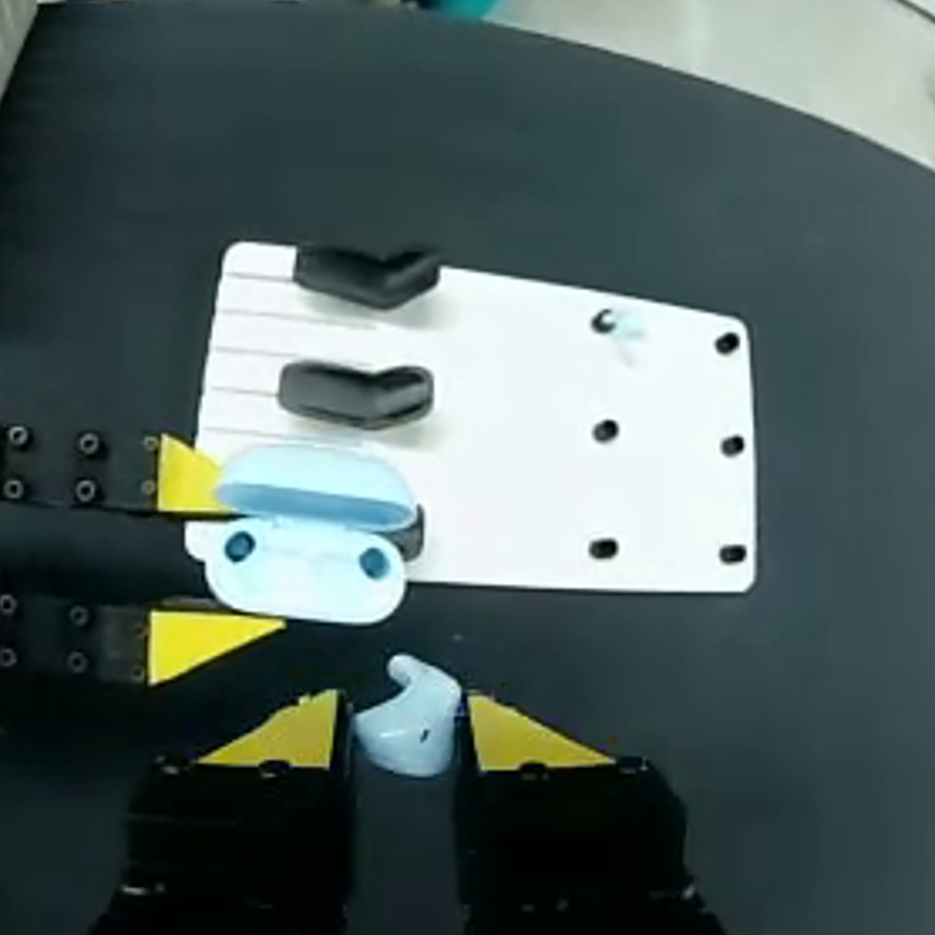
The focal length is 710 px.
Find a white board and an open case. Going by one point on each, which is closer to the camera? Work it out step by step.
White board: at (664, 445), depth ≈ 36.3 cm
Open case: at (311, 533), depth ≈ 17.3 cm
Comparison: 17.3 < 36.3
Closer to the camera: open case
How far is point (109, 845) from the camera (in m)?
0.28
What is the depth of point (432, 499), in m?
0.34
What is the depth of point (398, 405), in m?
0.31
